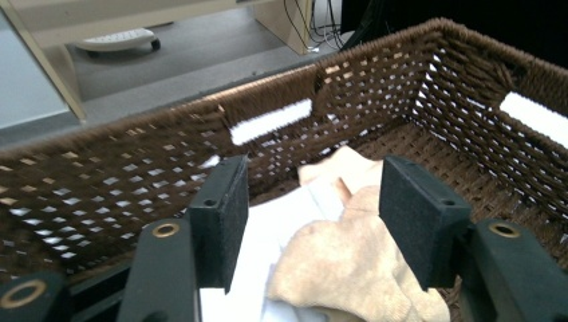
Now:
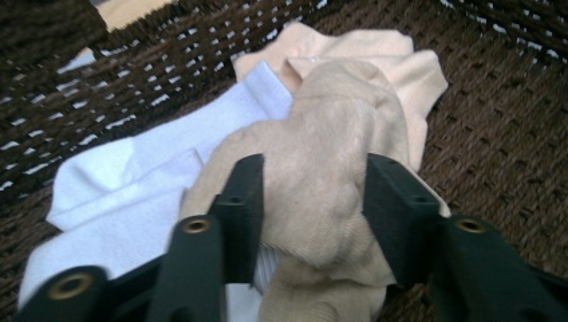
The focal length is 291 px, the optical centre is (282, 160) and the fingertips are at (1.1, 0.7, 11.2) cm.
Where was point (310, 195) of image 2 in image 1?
[364, 279]
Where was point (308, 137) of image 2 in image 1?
[357, 239]
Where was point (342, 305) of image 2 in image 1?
out of view
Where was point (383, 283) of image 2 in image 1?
out of view
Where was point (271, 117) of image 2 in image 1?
[326, 218]
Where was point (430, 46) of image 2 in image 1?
[442, 178]
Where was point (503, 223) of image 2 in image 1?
out of view
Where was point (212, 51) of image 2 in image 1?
[285, 160]
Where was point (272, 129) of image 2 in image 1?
[329, 228]
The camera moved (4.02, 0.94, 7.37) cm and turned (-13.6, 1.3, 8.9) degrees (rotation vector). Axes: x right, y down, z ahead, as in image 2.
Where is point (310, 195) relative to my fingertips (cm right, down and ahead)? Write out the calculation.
Match in image 1: (364, 279)
Lens distortion: small
Corrected for the turn = (364, 279) rotated by (13.6, -1.3, -8.9) degrees = (363, 192)
Parallax in x = 363 - 310 = 53 px
Pixels from centre = 363 - 282 = 81 px
Depth = (focal length × move right - pixels from centre × move ahead) / parallax = (291 × 4.02 - 81 × 7.37) / 53 = (1169.82 - 596.97) / 53 = 572.85 / 53 = 10.8 cm
Right of the camera = (x - centre x) × depth / focal length = (310 - 282) × 10.8 / 291 = 1.0 cm
Down from the camera = (y - centre y) × depth / focal length = (195 - 160) × 10.8 / 291 = 1.3 cm
From the fingertips = (right, down, depth) - fingertips = (1.0, 1.3, 10.8) - (1.1, 0.7, 11.2) = (-0.1, 0.6, -0.4) cm
Between the fingers? yes
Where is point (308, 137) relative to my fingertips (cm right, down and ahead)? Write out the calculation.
Match in image 1: (357, 239)
Lens distortion: small
Corrected for the turn = (357, 239) rotated by (13.6, -1.3, -8.9) degrees = (353, 157)
Parallax in x = 353 - 308 = 45 px
Pixels from centre = 353 - 282 = 71 px
Depth = (focal length × move right - pixels from centre × move ahead) / parallax = (291 × 4.02 - 71 × 7.37) / 45 = (1169.82 - 523.27) / 45 = 646.55 / 45 = 14.4 cm
Right of the camera = (x - centre x) × depth / focal length = (308 - 282) × 14.4 / 291 = 1.3 cm
Down from the camera = (y - centre y) × depth / focal length = (137 - 160) × 14.4 / 291 = -1.1 cm
From the fingertips = (right, down, depth) - fingertips = (1.3, -1.1, 14.4) - (1.1, 0.7, 11.2) = (0.2, -1.8, 3.2) cm
Between the fingers? no
